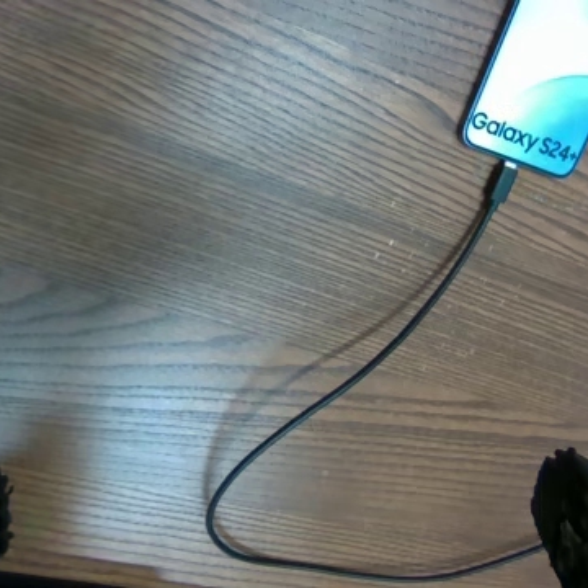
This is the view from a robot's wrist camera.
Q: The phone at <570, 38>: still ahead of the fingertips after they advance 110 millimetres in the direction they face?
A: yes
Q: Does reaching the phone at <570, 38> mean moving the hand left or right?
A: right
